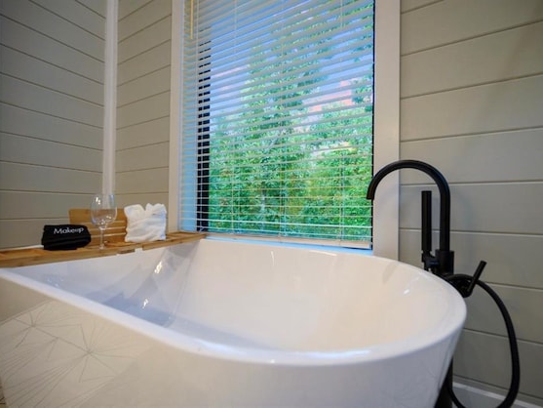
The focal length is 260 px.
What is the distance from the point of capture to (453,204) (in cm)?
99

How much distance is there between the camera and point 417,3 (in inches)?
41.9

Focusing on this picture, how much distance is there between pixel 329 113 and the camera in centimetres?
134

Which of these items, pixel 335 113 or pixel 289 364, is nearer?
pixel 289 364

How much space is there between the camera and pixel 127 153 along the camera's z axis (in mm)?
2153

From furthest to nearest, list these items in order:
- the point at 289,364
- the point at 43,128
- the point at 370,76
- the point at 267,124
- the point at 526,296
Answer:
the point at 43,128, the point at 267,124, the point at 370,76, the point at 526,296, the point at 289,364

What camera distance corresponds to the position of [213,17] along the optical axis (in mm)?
1733

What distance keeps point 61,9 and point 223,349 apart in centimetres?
272

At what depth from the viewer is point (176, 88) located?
6.09 ft

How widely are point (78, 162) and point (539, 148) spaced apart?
273 cm

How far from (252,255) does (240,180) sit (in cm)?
53

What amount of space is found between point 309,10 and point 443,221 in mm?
1263

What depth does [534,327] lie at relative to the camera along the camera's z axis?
2.80 feet

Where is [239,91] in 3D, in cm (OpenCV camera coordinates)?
(-20, -72, 168)

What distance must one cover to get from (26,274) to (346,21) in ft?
5.85

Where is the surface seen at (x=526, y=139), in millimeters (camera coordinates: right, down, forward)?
(909, -230, 866)

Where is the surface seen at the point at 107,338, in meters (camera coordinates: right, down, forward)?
(-0.33, 0.27, 0.54)

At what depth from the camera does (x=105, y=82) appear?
2.24 m

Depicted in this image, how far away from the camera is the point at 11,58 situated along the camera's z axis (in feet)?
5.76

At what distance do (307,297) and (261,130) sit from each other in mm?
973

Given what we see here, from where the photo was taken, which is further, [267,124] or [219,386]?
[267,124]

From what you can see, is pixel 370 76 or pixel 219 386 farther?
pixel 370 76

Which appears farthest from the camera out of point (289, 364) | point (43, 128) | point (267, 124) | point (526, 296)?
point (43, 128)
